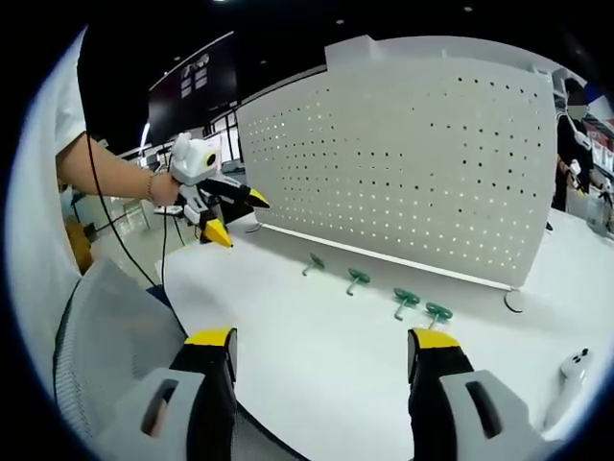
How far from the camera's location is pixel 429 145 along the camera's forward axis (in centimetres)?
25.3

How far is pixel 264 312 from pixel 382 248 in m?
0.251

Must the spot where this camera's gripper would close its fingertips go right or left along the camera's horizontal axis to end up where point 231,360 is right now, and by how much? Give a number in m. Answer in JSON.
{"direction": "left", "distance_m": 0.057}

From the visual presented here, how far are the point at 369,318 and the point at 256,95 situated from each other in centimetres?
519.6

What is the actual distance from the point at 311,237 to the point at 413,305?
0.303 metres

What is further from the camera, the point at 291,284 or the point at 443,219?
the point at 291,284

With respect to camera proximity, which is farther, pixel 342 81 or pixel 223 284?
pixel 223 284

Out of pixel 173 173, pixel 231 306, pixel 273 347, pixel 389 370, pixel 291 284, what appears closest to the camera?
pixel 389 370

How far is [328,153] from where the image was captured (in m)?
0.370

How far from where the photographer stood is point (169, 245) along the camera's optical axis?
7.796 feet

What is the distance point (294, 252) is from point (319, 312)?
19.6 centimetres

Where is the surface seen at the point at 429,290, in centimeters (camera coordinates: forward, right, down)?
(29.6, 18.6, 9.2)

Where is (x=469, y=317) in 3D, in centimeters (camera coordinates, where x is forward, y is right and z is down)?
(22.4, 22.7, 12.3)

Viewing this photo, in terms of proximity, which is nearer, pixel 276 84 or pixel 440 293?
pixel 440 293

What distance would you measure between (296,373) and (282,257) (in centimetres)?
27.6

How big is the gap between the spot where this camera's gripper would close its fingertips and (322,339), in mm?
145

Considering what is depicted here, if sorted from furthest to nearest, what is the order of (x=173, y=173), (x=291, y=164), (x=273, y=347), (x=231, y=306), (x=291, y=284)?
(x=291, y=164) → (x=291, y=284) → (x=231, y=306) → (x=173, y=173) → (x=273, y=347)

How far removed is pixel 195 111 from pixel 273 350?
2.857 feet

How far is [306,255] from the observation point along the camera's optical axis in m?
0.442

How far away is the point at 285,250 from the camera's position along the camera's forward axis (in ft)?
1.563

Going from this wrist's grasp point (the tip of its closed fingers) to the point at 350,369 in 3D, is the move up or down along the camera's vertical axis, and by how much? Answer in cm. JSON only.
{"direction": "down", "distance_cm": 10.2}

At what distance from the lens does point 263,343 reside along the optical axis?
24.6 centimetres

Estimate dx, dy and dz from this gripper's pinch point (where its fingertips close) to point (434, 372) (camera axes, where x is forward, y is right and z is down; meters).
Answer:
(-0.067, 0.037, 0.002)

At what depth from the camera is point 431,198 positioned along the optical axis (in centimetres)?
28.7

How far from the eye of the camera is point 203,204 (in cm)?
27.7

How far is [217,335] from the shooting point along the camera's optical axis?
92 millimetres

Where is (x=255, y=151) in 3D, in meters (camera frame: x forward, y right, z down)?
(0.498, -0.170, -0.229)
